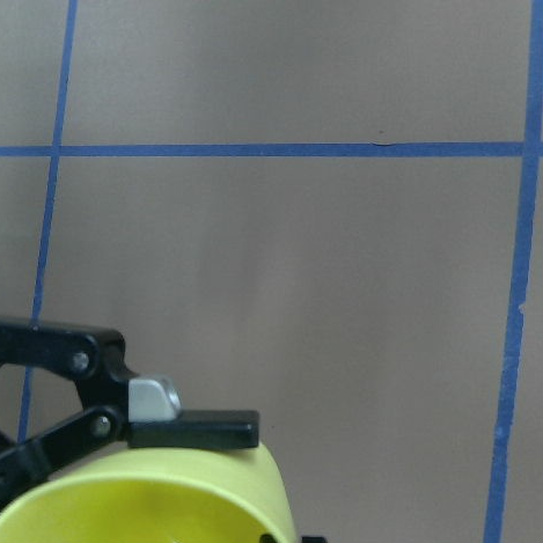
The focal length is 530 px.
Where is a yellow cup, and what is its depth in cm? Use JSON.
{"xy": [161, 500], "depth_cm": 19.8}
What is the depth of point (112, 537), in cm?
19.1
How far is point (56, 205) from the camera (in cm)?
50.3
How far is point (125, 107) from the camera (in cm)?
47.9
